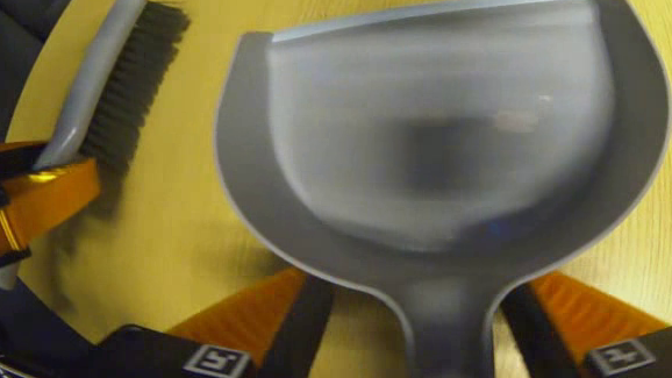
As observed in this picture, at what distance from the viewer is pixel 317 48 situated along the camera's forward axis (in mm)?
177

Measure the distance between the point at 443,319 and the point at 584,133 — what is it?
0.11 metres

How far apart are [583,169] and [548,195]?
2.1 centimetres

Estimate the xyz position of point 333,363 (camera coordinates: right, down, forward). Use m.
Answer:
(-0.006, 0.103, 0.173)

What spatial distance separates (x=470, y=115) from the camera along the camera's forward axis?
0.525ft

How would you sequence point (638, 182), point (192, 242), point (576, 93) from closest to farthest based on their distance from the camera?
1. point (638, 182)
2. point (576, 93)
3. point (192, 242)

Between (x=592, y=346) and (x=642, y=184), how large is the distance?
0.222 ft

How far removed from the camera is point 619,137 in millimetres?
123

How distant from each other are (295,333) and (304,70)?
14.3cm

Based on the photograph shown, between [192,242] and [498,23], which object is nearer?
[498,23]

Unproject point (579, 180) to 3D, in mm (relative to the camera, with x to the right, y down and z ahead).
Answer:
(103, 1, 135)

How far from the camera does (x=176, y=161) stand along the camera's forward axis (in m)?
0.23

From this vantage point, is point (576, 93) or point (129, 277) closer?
point (576, 93)

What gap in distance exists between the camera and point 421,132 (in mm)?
167

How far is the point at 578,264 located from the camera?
141mm

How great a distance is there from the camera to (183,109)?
0.778 ft

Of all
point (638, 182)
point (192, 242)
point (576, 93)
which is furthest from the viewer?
point (192, 242)

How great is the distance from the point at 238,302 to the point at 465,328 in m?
0.07

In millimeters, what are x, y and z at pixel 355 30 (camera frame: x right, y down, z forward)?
(8, -87, 167)

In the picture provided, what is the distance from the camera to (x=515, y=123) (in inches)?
5.97

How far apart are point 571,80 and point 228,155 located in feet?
0.53

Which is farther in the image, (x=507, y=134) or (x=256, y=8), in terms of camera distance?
(x=256, y=8)

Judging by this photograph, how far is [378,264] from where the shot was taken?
0.15m
